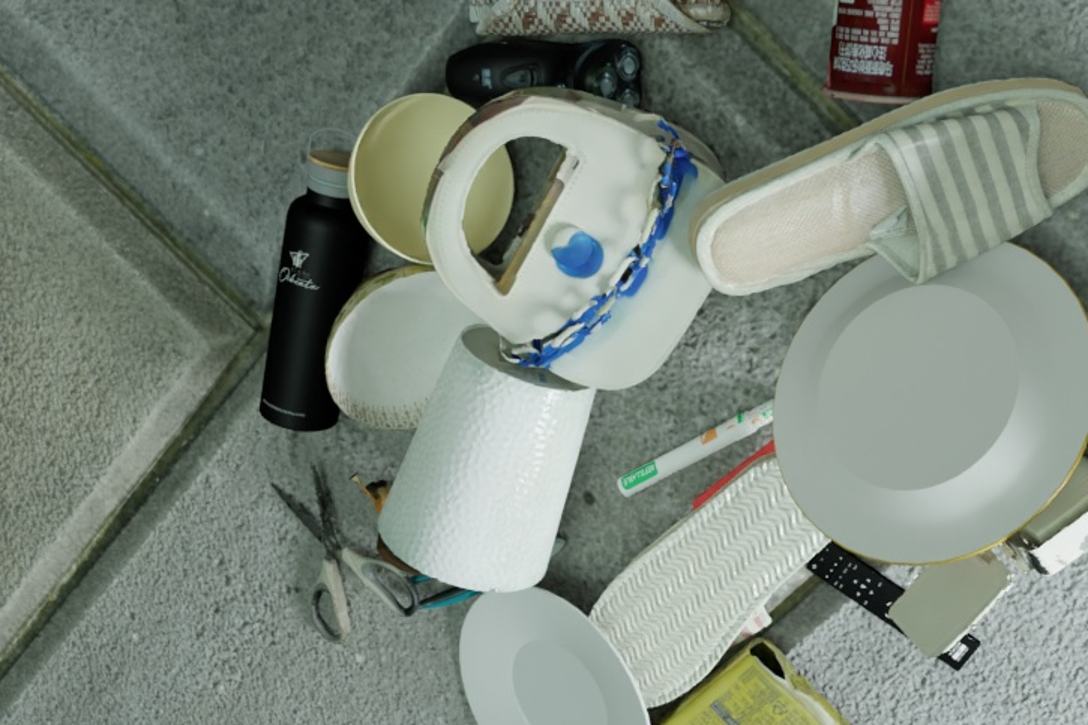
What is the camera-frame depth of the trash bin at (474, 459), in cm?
101.6
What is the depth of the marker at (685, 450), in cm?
103.3
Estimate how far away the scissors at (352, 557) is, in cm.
114.8
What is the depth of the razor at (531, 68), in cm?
94.8
